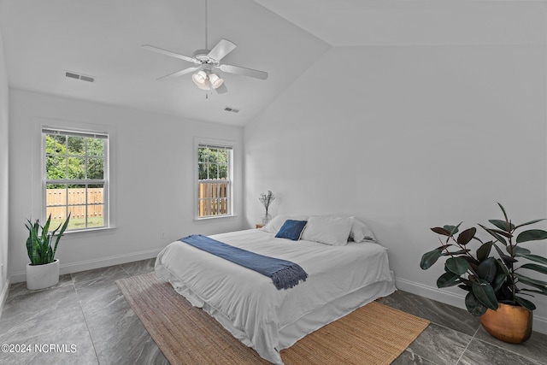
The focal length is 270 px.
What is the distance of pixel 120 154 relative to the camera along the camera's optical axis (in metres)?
4.30

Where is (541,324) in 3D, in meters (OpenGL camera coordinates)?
(2.40, -1.27, -2.41)

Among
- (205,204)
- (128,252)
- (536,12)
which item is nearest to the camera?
(536,12)

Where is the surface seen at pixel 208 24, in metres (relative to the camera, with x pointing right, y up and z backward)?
(-0.76, 1.84, -3.12)

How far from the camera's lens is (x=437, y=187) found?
10.0 ft

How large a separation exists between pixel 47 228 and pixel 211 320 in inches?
99.8

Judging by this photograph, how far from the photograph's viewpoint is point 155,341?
2.25 metres

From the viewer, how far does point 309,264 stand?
101 inches

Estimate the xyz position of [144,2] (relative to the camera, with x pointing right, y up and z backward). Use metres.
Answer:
(-1.31, 1.83, -2.74)

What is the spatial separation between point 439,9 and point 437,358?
2826 millimetres

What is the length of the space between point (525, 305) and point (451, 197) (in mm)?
1155

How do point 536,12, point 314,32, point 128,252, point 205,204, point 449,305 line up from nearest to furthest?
point 536,12 < point 449,305 < point 314,32 < point 128,252 < point 205,204

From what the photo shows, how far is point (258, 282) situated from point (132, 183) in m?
3.26

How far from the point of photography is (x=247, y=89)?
454cm

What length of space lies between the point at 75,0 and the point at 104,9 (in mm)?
236

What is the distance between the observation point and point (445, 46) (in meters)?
2.96

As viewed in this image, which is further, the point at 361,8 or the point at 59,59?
the point at 59,59

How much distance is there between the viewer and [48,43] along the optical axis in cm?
294

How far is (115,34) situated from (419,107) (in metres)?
3.57

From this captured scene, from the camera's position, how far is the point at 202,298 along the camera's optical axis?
104 inches

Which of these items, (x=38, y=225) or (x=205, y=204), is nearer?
(x=38, y=225)

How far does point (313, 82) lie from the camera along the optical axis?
14.1 feet

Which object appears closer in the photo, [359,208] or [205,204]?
[359,208]
